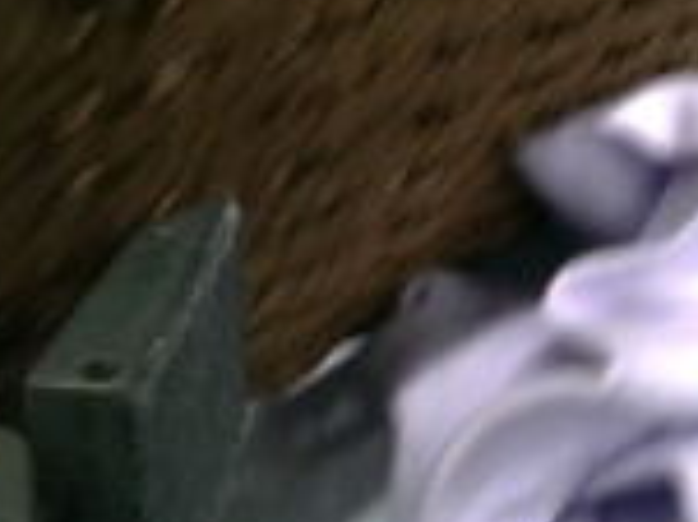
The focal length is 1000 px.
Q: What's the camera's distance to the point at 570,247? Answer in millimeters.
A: 213 mm
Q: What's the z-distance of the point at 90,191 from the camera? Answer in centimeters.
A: 8.9 cm
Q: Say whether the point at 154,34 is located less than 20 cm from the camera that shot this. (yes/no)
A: yes
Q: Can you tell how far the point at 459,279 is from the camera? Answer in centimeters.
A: 19.5 cm
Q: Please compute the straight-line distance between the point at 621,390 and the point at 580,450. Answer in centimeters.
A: 1.1 cm
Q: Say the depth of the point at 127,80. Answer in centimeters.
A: 9.5 cm
